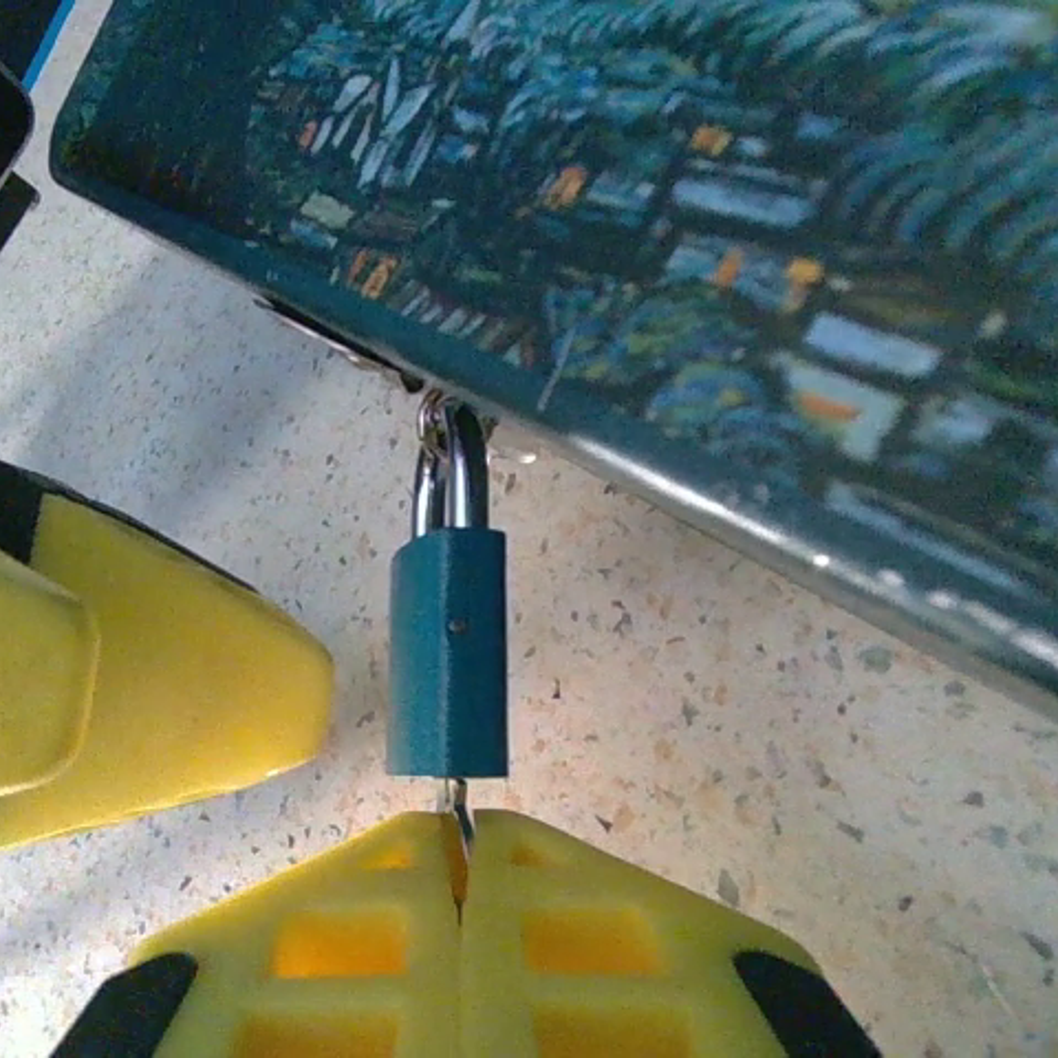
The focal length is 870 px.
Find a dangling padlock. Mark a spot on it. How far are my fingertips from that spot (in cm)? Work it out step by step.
Where the fingertips would meet: pixel (461, 858), depth ≈ 9.3 cm
Dangling padlock: pixel (448, 728), depth ≈ 8.2 cm
Ahead = object depth - fingertip depth = 8.2 - 9.3 = -1.1 cm
Right of the fingertips ≈ -0.1 cm
Down from the fingertips ≈ -1.6 cm
Distance = √(ahead² + right² + down²) = √((-1.1)² + (-0.1)² + (-1.6)²) = 1.9 cm
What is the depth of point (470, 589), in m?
0.086
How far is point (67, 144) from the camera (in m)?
0.130
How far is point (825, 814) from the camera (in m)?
0.106
